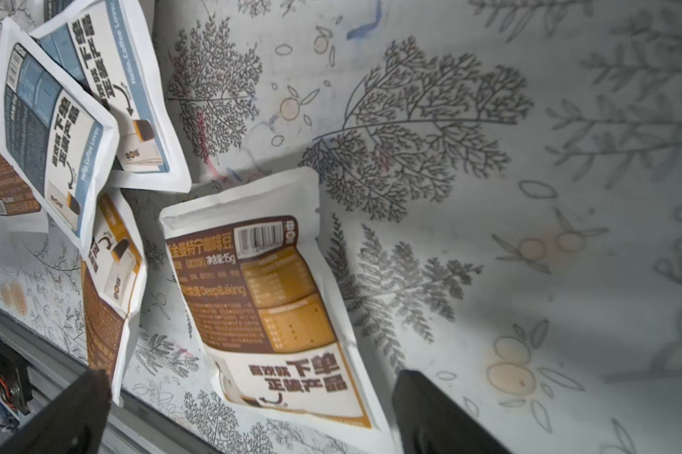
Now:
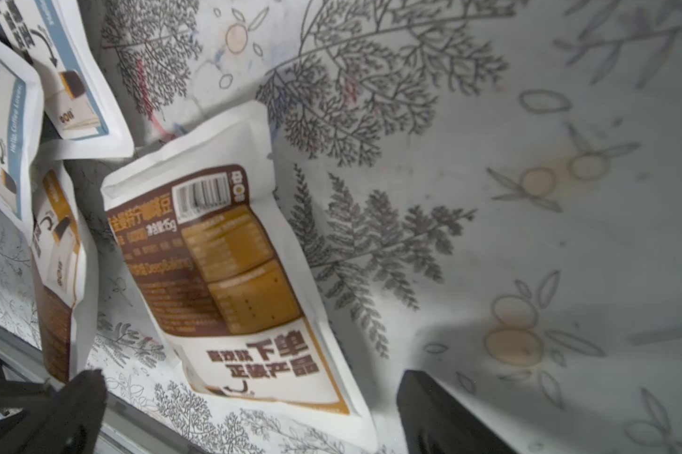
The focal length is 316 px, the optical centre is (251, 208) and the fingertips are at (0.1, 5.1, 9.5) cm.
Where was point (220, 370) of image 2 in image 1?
[259, 383]
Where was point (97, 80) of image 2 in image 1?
[166, 129]
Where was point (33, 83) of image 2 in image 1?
[110, 127]
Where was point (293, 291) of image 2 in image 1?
[329, 321]
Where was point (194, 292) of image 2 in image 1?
[244, 315]
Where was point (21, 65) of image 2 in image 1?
[100, 111]
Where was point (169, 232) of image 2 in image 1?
[228, 264]
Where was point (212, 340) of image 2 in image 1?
[255, 356]
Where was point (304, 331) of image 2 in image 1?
[337, 354]
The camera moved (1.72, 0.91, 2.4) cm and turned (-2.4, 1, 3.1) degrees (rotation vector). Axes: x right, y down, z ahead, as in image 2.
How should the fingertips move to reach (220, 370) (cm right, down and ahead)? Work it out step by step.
Match in image 1: (259, 383)
Lens distortion: small
With the camera's turn undone = (259, 383) rotated by (2.4, -1, -3.1) degrees = (262, 365)
Disparity in x = 262 - 220 = 42 px
Pixels from centre = 262 - 251 = 11 px
Depth = (focal length * move right - pixels from centre * move ahead) / disparity = (316 * 1.72 - 11 * 2.4) / 42 = (543.52 - 26.4) / 42 = 517.12 / 42 = 12.3 cm
Right of the camera ≈ -1.2 cm
Down from the camera ≈ 5.9 cm
From the fingertips = (right, down, depth) - fingertips = (-1.2, 5.9, 12.3) - (0.1, 5.1, 9.5) = (-1.3, 0.8, 2.8) cm
Between the fingers? no
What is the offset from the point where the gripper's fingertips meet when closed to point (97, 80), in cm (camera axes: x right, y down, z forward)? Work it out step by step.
Match in image 1: (166, 129)
Lens distortion: small
With the camera's turn undone = (166, 129) rotated by (2.4, -1, -3.1) degrees = (154, 119)
Disparity in x = 154 - 97 = 57 px
Pixels from centre = 154 - 251 = -97 px
Depth = (focal length * move right - pixels from centre * move ahead) / disparity = (316 * 1.72 - (-97) * 2.4) / 57 = (543.52 - (-232.8)) / 57 = 776.32 / 57 = 13.6 cm
Right of the camera ≈ -6.6 cm
Down from the camera ≈ -5.1 cm
From the fingertips = (right, down, depth) - fingertips = (-6.6, -5.1, 13.6) - (0.1, 5.1, 9.5) = (-6.7, -10.2, 4.1) cm
Between the fingers? no
